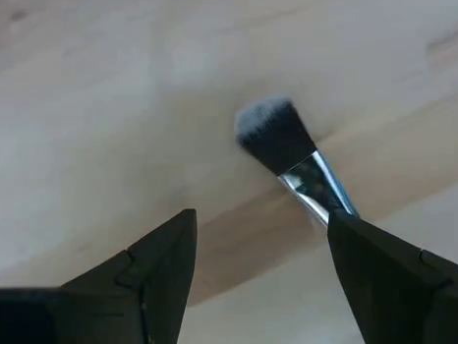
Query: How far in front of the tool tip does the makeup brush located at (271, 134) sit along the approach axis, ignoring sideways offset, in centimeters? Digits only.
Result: 1.3
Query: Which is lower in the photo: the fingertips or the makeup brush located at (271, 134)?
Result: The fingertips.
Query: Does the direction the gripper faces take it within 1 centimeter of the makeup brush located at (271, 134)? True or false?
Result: False.
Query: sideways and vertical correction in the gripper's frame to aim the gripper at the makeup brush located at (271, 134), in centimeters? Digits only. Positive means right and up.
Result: [0.2, 2.9]
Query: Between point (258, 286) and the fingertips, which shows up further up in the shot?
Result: The fingertips.
